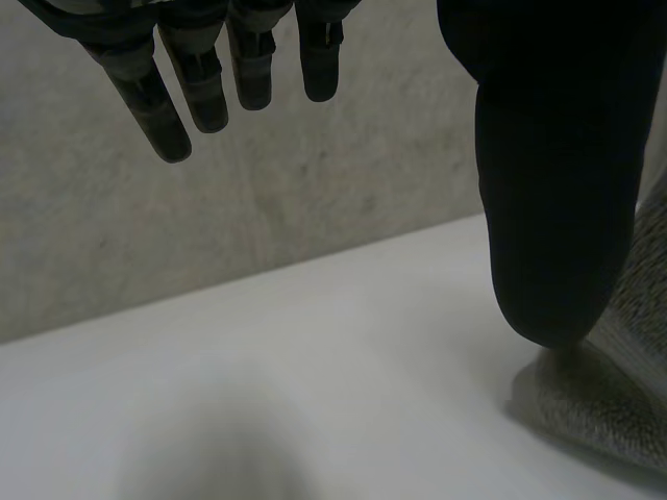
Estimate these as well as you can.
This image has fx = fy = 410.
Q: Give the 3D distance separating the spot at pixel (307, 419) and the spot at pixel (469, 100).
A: About 69.8 centimetres.
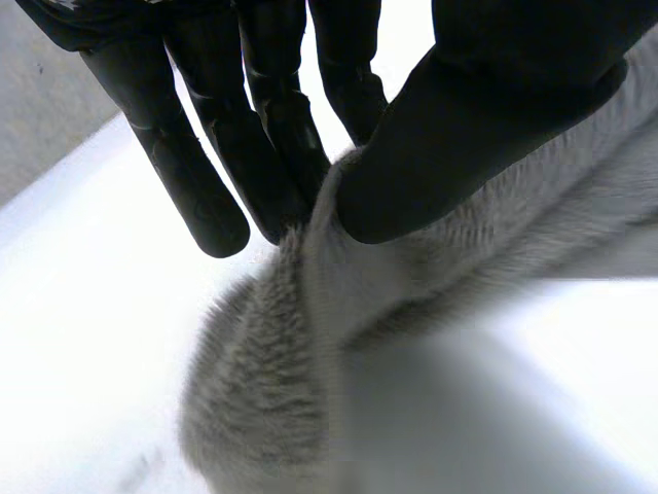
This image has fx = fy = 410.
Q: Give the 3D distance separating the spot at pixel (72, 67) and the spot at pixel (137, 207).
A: About 34.6 centimetres.
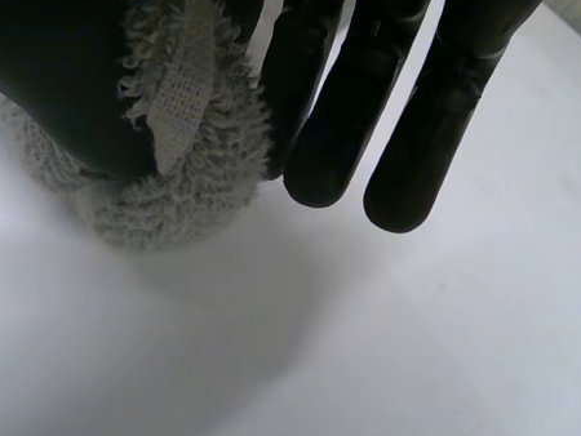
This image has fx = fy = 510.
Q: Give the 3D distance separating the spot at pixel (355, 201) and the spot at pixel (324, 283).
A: About 5.2 centimetres.
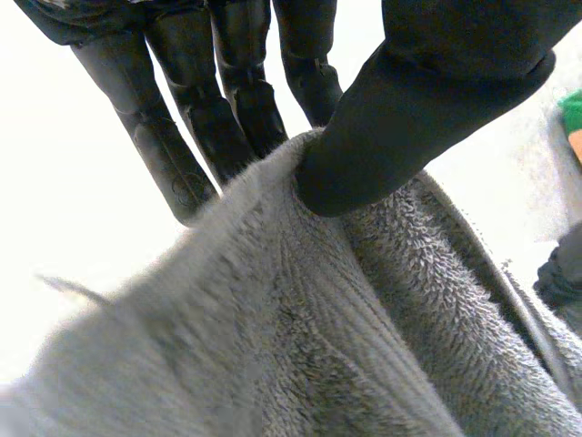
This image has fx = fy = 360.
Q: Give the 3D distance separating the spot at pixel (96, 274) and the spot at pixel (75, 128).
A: About 28.1 centimetres.
